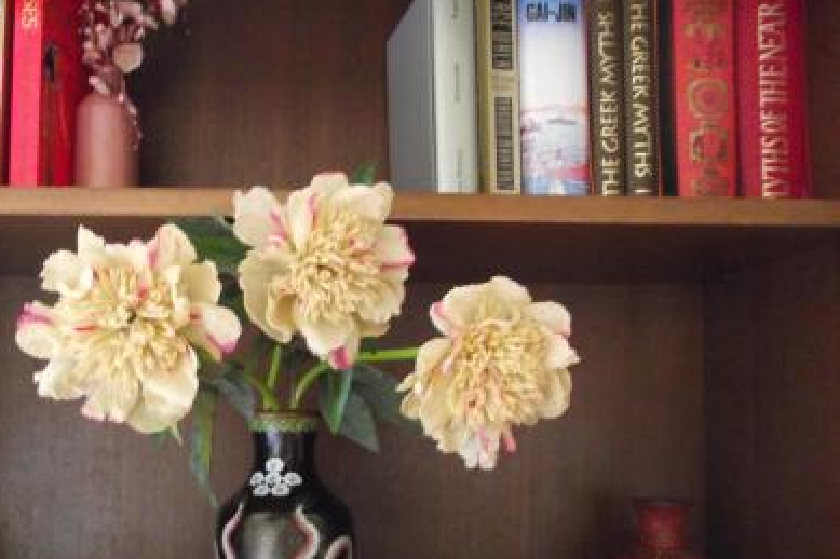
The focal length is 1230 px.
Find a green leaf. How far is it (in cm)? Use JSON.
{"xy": [204, 441], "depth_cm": 87.7}
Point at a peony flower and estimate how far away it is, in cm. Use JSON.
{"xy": [128, 329], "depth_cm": 77.4}
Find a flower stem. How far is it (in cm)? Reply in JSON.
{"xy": [359, 359], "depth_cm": 86.9}
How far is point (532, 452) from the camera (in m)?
1.12
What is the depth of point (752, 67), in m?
0.93
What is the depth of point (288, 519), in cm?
90.5
